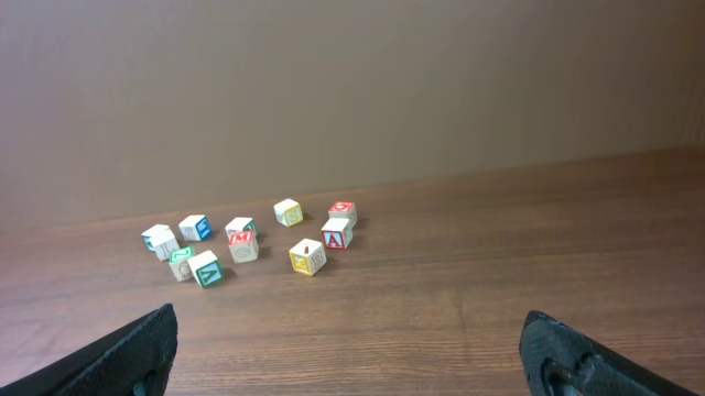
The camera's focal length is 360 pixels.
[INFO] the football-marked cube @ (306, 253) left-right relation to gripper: Left.
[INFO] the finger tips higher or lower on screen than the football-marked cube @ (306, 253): Lower.
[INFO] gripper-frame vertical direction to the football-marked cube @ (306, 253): Down.
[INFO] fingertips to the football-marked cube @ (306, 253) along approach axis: 28.1 centimetres.
